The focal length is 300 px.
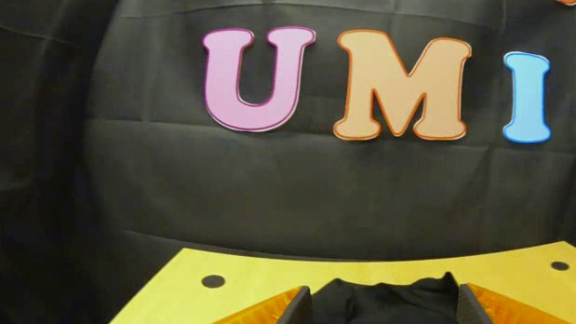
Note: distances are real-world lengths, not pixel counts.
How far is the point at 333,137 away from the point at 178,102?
0.43 meters

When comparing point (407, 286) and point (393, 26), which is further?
point (393, 26)

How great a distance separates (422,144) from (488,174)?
198 millimetres

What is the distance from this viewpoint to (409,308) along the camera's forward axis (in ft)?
1.34

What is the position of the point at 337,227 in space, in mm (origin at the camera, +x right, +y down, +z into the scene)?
(115, 184, 704)

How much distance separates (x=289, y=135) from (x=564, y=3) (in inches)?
38.12

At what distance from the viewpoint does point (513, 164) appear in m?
0.58

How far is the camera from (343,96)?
0.65 m

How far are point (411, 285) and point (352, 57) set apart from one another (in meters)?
0.57

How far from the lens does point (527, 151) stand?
568mm

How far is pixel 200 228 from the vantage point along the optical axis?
29.41 inches

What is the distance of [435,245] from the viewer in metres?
0.69

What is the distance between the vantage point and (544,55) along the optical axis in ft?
1.73

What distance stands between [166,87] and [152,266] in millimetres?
569

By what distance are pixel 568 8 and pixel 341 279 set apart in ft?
3.61

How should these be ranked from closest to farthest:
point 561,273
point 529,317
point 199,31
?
point 529,317 → point 561,273 → point 199,31

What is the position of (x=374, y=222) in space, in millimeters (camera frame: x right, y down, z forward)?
(207, 174, 692)

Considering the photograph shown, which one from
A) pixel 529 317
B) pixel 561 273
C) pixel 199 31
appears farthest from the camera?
pixel 199 31

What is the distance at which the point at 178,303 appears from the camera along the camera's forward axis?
17.83 inches

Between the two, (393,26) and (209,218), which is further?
(209,218)

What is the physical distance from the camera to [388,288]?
0.48 m

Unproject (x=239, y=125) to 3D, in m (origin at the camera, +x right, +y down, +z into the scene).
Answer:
(-0.121, -0.098, 0.710)

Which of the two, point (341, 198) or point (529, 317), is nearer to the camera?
point (529, 317)
